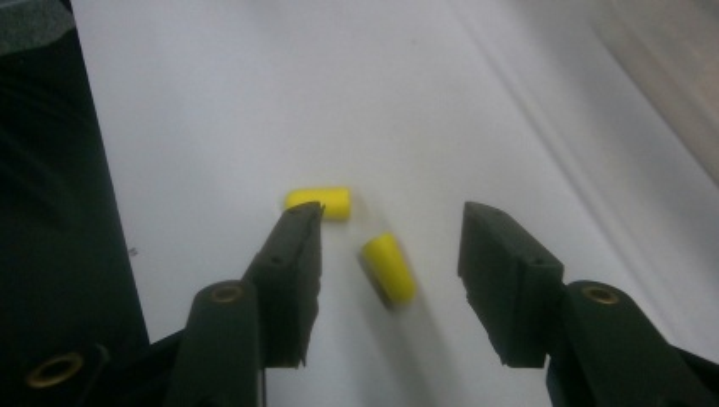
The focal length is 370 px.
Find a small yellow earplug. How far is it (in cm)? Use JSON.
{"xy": [382, 256], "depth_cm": 13.6}
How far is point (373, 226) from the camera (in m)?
0.147
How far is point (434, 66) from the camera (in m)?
0.172
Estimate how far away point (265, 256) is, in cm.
7.5
